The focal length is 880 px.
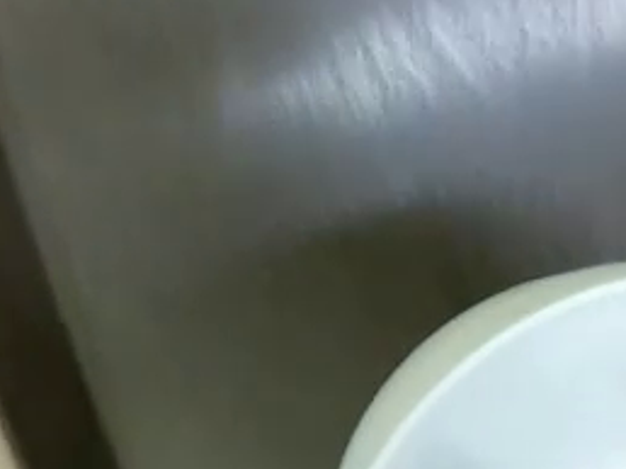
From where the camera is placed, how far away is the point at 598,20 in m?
0.223

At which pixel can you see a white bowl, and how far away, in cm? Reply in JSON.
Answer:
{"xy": [612, 467], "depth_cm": 15.8}

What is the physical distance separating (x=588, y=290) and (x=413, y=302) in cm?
10.1

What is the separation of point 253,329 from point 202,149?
4.9cm

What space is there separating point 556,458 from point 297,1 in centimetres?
12.6

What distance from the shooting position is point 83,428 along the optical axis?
0.745 feet

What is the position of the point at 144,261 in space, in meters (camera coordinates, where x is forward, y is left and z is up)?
(0.224, 0.043, -0.007)

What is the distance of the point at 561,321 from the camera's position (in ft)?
0.480

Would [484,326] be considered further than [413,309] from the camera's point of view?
No

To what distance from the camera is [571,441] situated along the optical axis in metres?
0.156

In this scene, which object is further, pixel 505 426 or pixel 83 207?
pixel 83 207

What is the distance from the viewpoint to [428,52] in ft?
0.724

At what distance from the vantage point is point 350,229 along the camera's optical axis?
22.8cm

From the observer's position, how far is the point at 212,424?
234mm

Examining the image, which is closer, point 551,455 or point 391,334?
point 551,455

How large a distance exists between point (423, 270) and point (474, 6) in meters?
0.071

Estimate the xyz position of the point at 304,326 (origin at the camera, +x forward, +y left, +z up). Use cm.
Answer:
(23.2, 0.2, -2.4)

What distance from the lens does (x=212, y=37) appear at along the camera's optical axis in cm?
21.5
